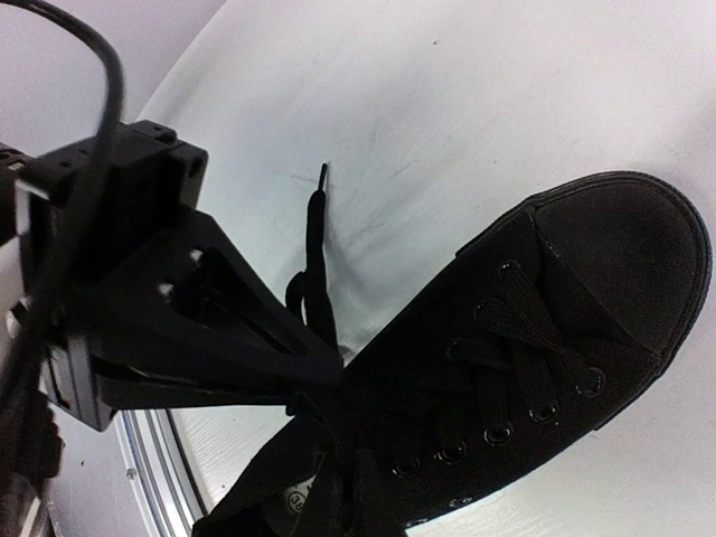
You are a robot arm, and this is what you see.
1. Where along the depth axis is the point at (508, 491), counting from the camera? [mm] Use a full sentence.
The depth of the point at (508, 491) is 141 mm.
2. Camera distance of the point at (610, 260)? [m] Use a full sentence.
Looking through the camera, the point at (610, 260) is about 0.105 m away.
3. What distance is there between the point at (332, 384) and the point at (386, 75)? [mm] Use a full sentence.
The segment joining the point at (332, 384) and the point at (386, 75) has a length of 193 mm.
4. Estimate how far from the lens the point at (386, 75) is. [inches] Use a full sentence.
The point at (386, 75) lies at roughly 8.8 in from the camera.
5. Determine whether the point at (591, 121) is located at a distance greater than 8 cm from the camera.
Yes.
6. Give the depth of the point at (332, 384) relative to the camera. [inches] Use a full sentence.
The camera is separated from the point at (332, 384) by 4.8 in.
